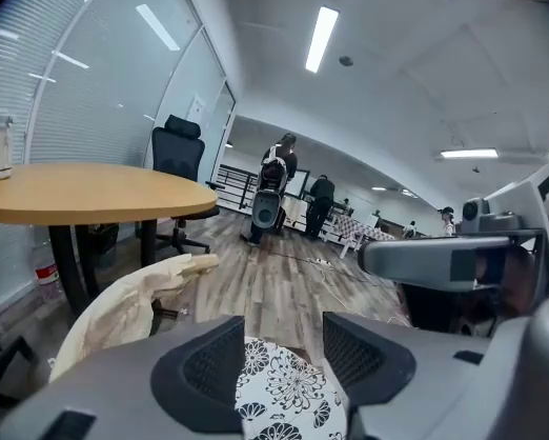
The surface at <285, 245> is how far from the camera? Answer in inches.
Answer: ~99.2 in
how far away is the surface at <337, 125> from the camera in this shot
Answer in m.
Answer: ~3.167 m
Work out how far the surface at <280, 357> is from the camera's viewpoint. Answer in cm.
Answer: ~31.8 cm
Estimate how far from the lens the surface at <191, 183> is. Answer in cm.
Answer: ~79.6 cm
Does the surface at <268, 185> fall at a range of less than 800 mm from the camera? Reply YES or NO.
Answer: NO
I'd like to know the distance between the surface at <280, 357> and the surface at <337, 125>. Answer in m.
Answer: ~4.013 m
